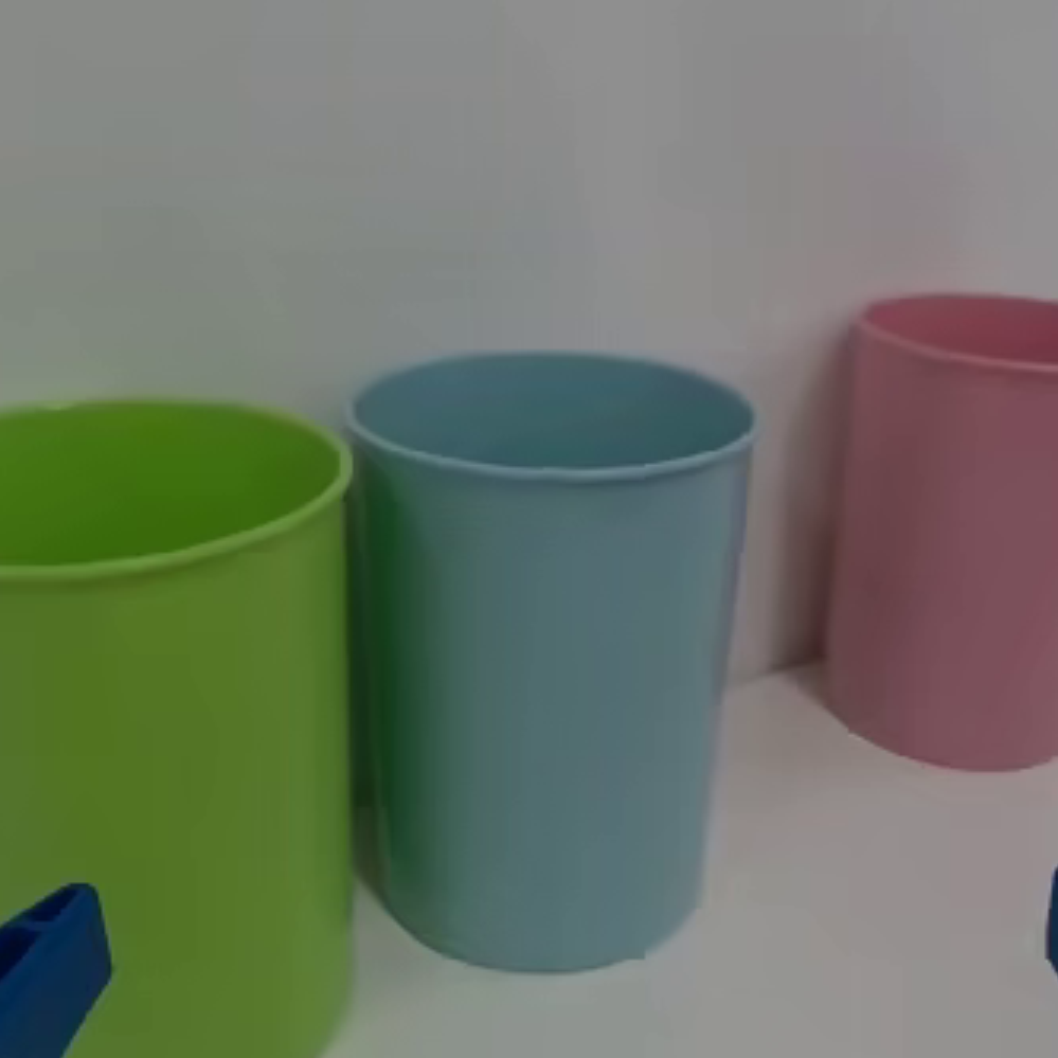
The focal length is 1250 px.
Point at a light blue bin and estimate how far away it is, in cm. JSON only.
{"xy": [548, 598], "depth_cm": 44.6}
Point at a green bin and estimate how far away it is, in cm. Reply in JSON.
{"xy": [150, 662], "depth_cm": 36.3}
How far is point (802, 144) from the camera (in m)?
0.628
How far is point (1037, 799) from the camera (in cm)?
64.4
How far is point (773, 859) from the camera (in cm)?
59.4
